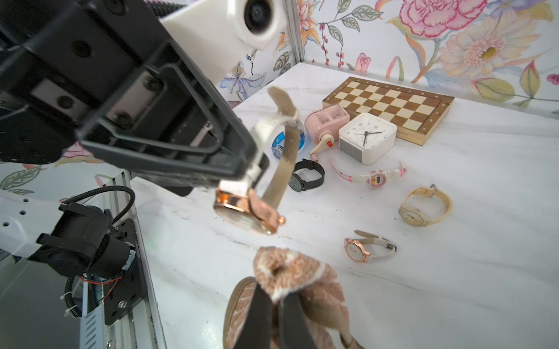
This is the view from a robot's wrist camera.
Q1. The watch at (416,218) is the goal: which vertical direction on screen gets the clock at (367,135) there?
A1. Down.

Q2. width of the clock at (367,135) more than 20 centimetres?
A2. No.

Q3. Down or up in the picture: which way must the chessboard at (416,109) go to end up at the watch at (416,218)?
A3. Down.

